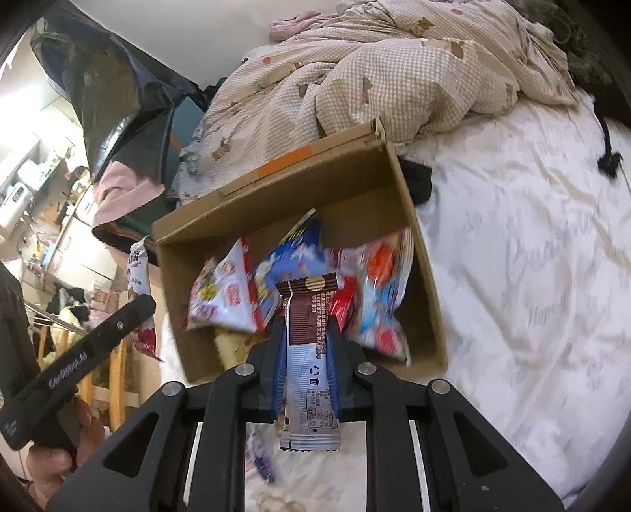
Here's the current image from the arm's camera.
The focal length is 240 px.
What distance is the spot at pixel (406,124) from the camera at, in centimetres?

~30.0cm

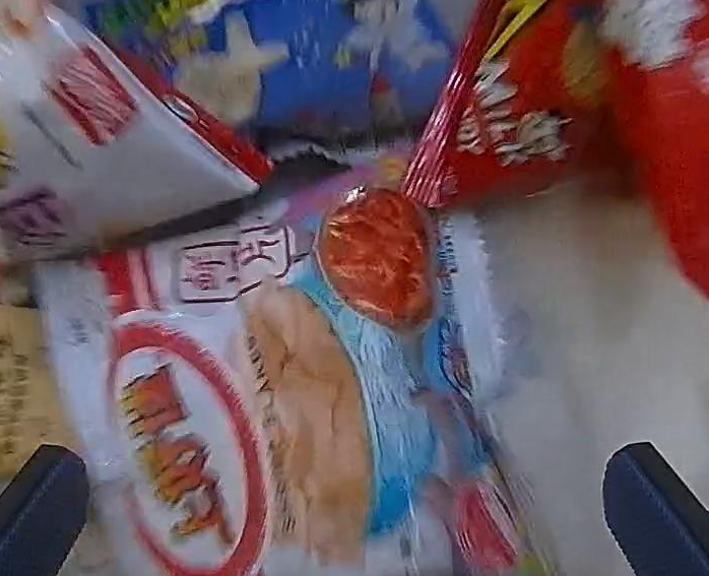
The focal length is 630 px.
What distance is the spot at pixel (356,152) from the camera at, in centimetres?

~14.7cm

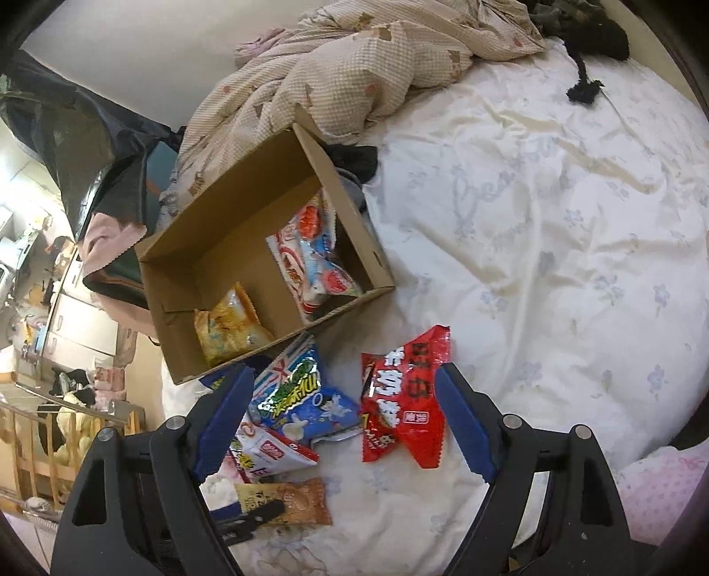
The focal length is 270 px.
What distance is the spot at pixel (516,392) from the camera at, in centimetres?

~18.2cm

